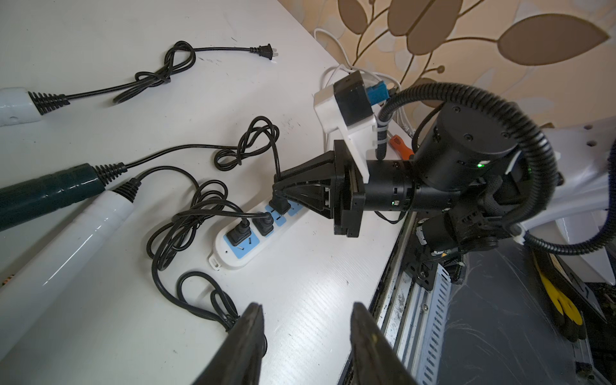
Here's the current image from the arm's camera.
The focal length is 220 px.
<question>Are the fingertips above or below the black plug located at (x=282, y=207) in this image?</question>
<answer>below</answer>
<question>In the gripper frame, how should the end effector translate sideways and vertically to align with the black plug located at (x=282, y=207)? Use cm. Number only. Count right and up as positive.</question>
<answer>(-3.4, -6.2)</answer>
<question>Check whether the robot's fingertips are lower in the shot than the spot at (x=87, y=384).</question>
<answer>no</answer>
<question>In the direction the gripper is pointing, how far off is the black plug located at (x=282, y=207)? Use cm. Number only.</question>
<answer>19.1</answer>
